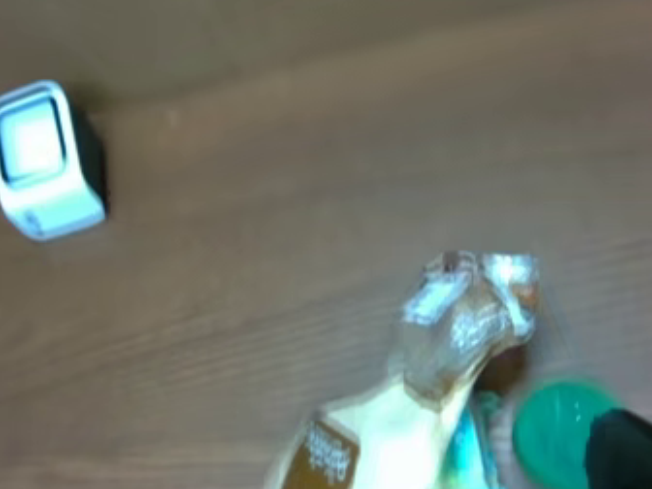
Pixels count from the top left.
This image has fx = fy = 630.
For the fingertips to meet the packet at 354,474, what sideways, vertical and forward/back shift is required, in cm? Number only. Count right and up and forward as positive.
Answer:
3.5, -21.3, 18.9
